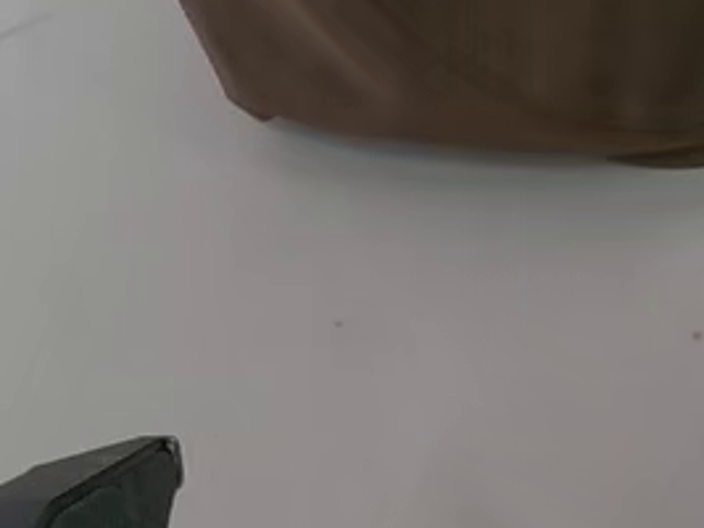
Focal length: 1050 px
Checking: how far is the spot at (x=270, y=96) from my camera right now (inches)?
roughly 11.3in
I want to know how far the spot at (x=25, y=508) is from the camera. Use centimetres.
roughly 7.6cm
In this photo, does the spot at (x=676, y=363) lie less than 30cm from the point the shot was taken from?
yes
